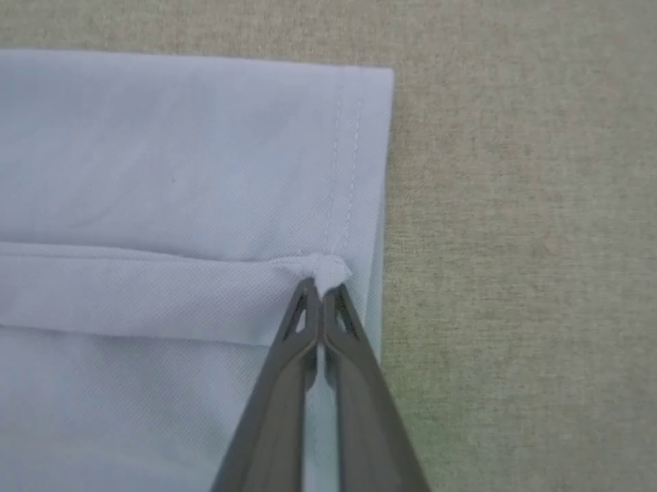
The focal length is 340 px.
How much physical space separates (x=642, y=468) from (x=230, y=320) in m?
0.155

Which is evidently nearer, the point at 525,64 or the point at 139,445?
the point at 139,445

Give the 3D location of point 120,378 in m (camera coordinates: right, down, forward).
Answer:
(-0.066, 0.042, 0.104)

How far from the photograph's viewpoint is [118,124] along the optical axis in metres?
0.115

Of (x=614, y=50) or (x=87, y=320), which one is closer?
(x=87, y=320)

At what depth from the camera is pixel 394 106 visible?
4.96 inches

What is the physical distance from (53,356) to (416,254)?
0.123m

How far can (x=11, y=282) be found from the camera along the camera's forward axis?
0.104m

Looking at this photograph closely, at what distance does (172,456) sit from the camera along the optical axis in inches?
4.02

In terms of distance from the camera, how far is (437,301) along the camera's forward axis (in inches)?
4.60

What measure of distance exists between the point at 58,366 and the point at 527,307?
0.157 meters

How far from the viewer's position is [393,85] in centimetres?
12.8

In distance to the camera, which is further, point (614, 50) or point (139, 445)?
point (614, 50)

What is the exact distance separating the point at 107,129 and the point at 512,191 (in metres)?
0.146

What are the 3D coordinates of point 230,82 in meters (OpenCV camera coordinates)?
(-0.035, -0.058, 0.118)

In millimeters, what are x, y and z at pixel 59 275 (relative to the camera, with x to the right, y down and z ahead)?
(-87, 9, 105)

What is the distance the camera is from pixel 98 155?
0.372ft

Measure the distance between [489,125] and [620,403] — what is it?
0.364 feet

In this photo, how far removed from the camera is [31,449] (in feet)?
0.327

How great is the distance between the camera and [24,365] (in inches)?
4.04

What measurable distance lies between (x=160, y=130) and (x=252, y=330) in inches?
2.98
